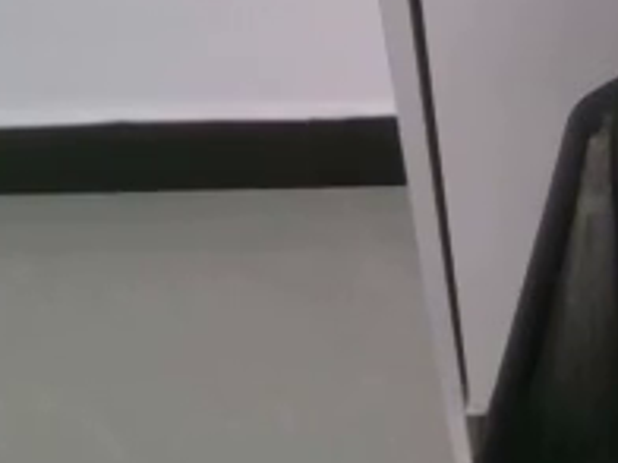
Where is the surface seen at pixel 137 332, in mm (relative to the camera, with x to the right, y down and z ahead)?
(-94, 57, 639)

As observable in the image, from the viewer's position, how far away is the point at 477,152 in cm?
30.2

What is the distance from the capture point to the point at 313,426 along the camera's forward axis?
58.8 cm

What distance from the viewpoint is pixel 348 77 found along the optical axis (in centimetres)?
58.8

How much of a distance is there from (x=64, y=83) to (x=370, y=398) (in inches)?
9.76

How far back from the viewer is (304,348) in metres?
0.613

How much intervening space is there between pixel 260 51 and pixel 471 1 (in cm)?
33.6

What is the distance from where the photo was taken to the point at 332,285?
0.628 meters

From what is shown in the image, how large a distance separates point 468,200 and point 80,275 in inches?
15.35

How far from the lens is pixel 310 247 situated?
0.643 meters

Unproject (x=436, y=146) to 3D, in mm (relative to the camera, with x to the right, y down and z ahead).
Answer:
(38, -25, 304)

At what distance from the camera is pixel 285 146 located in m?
0.631

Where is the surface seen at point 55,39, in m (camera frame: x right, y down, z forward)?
(-0.134, -0.106, 0.600)

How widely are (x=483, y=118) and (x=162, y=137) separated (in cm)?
37.2

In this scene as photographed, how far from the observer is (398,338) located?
0.604 meters

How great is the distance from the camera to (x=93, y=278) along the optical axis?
661 mm
